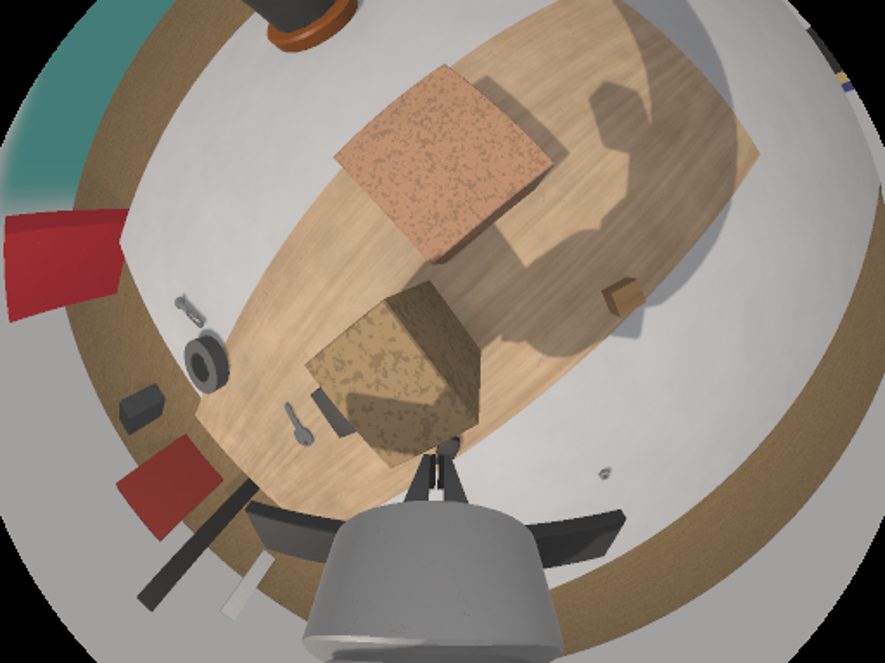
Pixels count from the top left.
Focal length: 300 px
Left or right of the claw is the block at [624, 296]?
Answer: right
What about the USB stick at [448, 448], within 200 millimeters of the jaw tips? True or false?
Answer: true
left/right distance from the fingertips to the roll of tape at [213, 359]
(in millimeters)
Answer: left 216 millimeters
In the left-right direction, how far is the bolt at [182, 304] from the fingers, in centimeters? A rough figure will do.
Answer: left 27 centimeters
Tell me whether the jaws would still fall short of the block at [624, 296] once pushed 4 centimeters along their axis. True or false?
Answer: true
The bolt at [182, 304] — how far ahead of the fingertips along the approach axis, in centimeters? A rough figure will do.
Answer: 12 centimeters
